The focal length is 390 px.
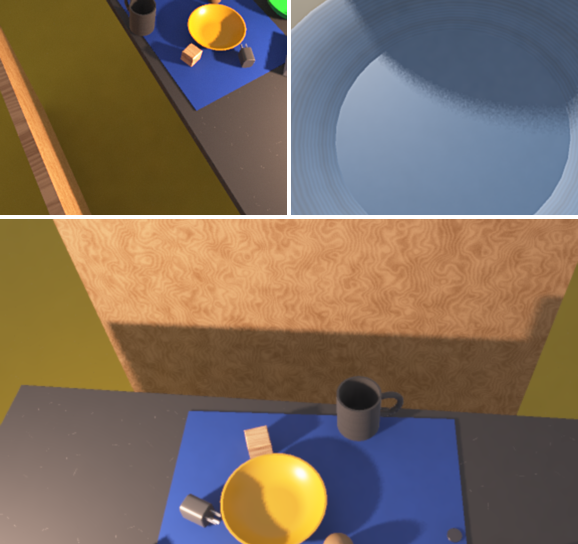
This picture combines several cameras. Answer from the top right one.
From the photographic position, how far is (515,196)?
0.553 feet

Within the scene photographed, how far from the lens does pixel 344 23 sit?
212 mm

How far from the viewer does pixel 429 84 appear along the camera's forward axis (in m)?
0.20

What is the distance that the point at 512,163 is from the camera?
176 millimetres

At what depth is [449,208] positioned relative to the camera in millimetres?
169

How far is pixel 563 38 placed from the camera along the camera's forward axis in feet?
0.65

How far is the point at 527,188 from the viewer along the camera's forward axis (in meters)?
0.17

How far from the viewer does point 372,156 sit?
18.3cm

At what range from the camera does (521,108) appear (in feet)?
0.62
